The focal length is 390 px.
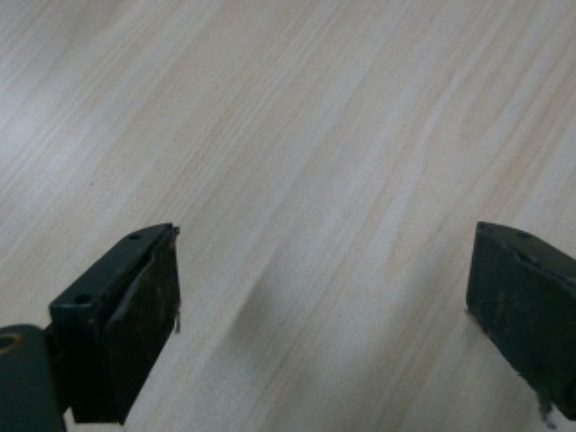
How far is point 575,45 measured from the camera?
130mm

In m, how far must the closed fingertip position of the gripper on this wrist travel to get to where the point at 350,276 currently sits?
0.01

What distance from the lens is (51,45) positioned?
19.6 cm

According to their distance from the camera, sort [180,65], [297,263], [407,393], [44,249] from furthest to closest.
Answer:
[180,65], [44,249], [297,263], [407,393]

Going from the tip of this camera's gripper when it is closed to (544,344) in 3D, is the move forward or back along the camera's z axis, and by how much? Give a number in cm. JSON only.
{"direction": "back", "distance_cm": 4.5}

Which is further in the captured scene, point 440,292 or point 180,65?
point 180,65

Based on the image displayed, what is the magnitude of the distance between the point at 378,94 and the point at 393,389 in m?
0.10

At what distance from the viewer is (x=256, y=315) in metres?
0.12

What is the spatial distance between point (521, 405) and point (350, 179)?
0.258 ft

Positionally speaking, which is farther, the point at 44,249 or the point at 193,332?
the point at 44,249

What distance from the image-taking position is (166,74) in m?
0.17

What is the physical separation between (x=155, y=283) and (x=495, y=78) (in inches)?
4.99

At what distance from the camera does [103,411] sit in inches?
2.63

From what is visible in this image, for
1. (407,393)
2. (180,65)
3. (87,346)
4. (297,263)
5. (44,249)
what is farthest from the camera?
(180,65)

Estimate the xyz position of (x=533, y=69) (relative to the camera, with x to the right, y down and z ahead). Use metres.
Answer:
(0.083, -0.050, 0.130)

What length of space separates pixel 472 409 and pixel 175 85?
0.512 ft

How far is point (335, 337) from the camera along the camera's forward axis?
4.42 inches

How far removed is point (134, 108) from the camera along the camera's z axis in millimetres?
166

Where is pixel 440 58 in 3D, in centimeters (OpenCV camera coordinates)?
(5.5, -5.7, 14.1)

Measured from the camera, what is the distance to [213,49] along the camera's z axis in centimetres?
16.9

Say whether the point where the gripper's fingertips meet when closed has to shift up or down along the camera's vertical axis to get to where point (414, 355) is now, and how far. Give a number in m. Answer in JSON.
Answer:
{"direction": "down", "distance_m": 0.031}

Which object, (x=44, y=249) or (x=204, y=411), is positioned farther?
(x=44, y=249)

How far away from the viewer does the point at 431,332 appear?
0.351 feet

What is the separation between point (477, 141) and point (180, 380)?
12.0 cm

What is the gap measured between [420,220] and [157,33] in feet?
0.48

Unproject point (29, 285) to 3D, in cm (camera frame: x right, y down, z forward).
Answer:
(-9.5, 2.5, 14.3)

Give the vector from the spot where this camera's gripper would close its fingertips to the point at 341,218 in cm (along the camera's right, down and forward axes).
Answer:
(0.6, -0.7, 1.2)
